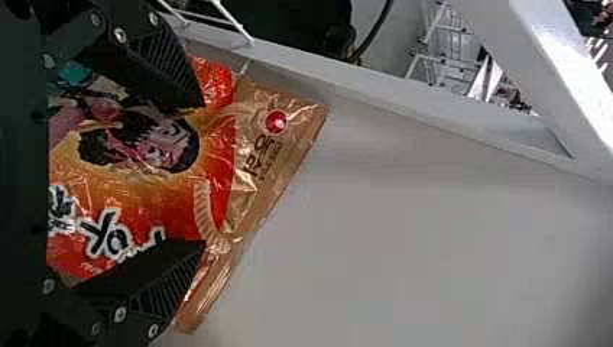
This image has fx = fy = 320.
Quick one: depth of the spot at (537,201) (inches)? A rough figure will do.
I'd estimate 6 inches.
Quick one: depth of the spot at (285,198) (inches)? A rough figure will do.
I'd estimate 8 inches.
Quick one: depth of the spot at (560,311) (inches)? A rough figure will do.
I'd estimate 5 inches.
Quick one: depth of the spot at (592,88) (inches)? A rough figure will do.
I'd estimate 4 inches.
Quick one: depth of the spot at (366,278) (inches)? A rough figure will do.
I'd estimate 7 inches.
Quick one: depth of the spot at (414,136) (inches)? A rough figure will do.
I'd estimate 7 inches.
